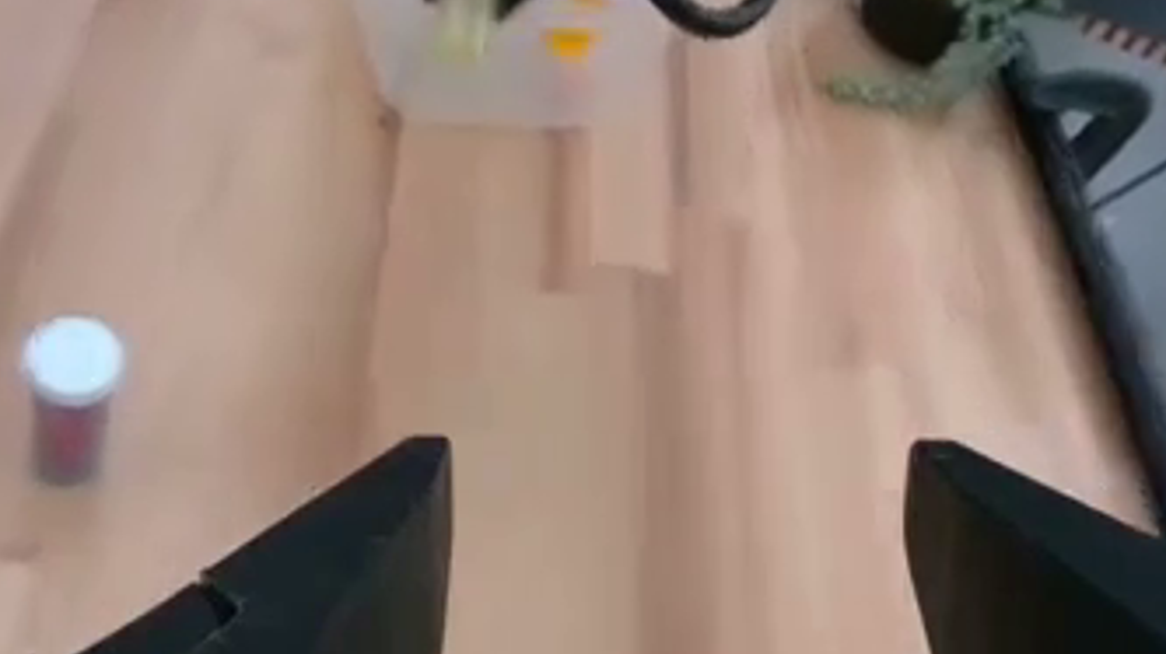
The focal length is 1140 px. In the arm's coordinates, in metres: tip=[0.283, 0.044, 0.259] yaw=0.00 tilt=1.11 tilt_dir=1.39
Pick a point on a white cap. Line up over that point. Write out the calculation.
White cap: at (78, 354)
Going straight down, the gripper lands: below the picture
Offset right in the picture ≈ -0.091 m
Offset up in the picture ≈ 0.141 m
Picture right, in the arm's axes = (cos(yaw), sin(yaw)) = (cos(0.00), sin(0.00)) = (1.000, 0.000)
Picture up, in the arm's axes = (-sin(yaw), cos(yaw)) = (0.000, 1.000)
Move = offset right × picture right + offset up × picture up = -0.091 × (1.000, 0.000) + 0.141 × (0.000, 1.000) = (-0.091, 0.141) m
Goal = tip + move = (0.283, 0.044) + (-0.091, 0.141) = (0.192, 0.185) m
Length of the move = √((-0.091)² + 0.141²) = 0.168 m
Lined up to begin with (within 0.02 m)? 0.168 ≥ 0.02, so no
